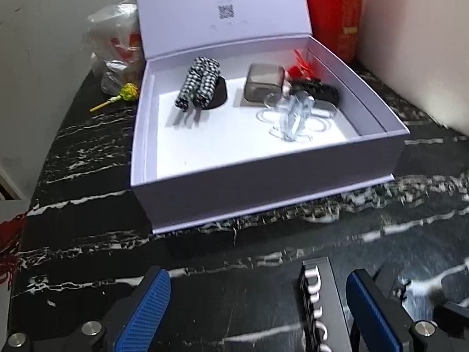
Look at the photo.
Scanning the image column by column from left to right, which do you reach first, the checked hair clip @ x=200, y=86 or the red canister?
the checked hair clip
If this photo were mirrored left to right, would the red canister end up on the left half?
yes
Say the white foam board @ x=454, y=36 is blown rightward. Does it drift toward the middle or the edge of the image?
the edge
